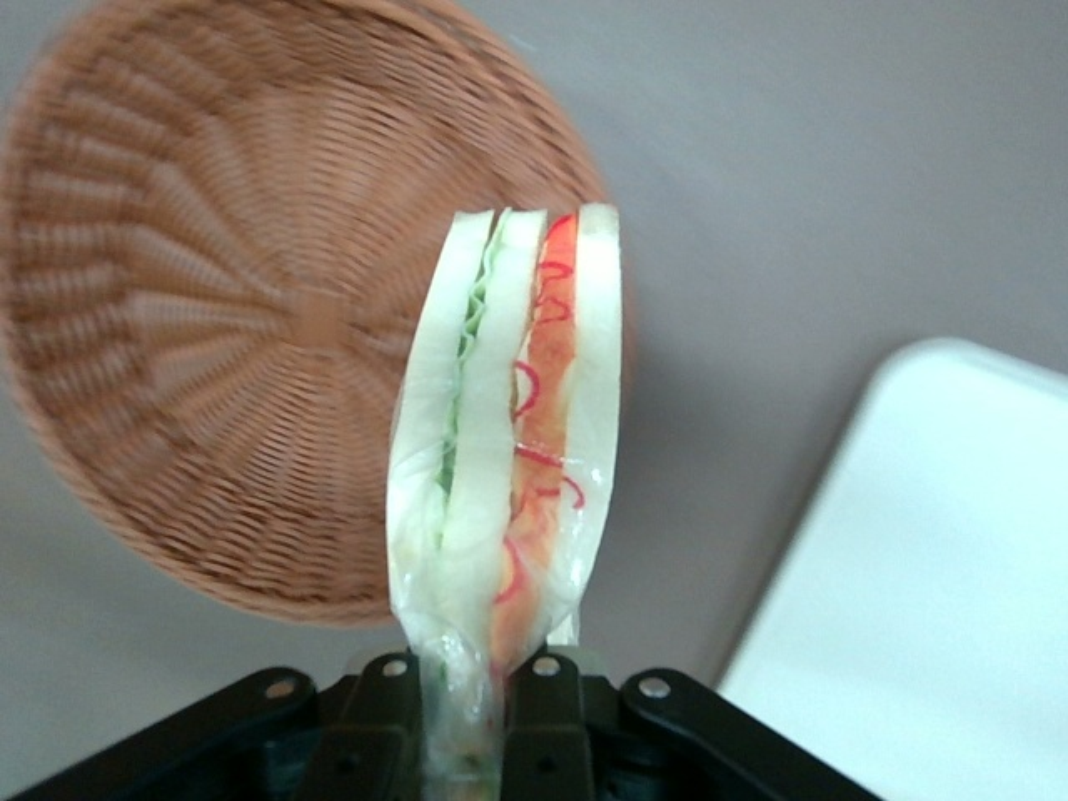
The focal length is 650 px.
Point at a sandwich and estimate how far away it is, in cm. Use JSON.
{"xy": [509, 451], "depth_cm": 14.4}
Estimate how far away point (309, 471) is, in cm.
34.8
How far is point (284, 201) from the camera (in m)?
0.312
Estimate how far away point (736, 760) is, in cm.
9.1
